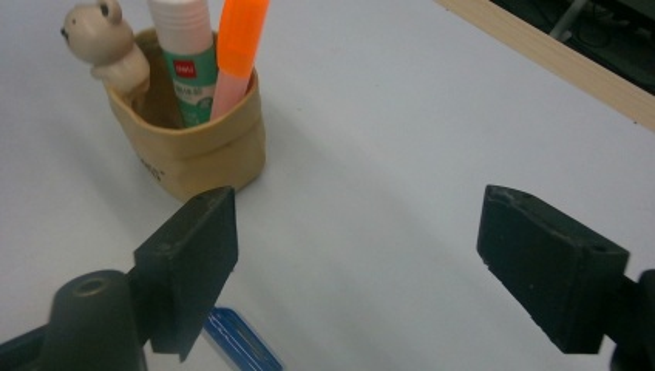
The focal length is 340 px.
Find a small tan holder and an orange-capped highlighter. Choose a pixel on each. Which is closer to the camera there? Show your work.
Small tan holder: pixel (207, 156), depth ≈ 16.2 cm
Orange-capped highlighter: pixel (237, 19), depth ≈ 12.5 cm
Comparison: 12.5 < 16.2
Answer: orange-capped highlighter
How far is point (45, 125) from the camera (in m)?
0.227
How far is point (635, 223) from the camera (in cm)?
23.5
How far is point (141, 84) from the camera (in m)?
0.159
